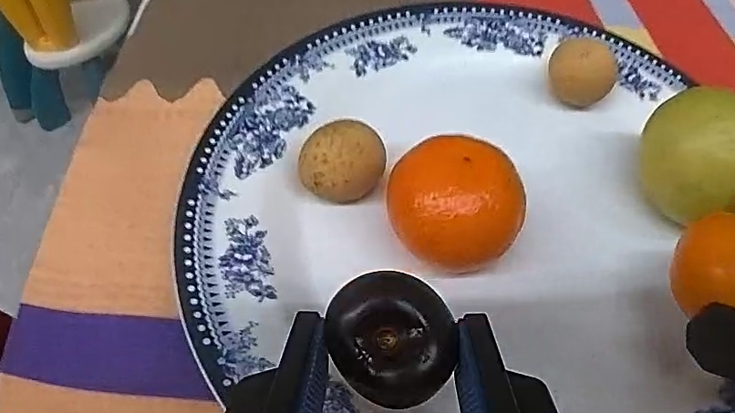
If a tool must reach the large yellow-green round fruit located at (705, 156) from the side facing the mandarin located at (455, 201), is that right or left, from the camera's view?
Left.

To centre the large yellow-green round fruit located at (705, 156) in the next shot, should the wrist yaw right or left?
Right.

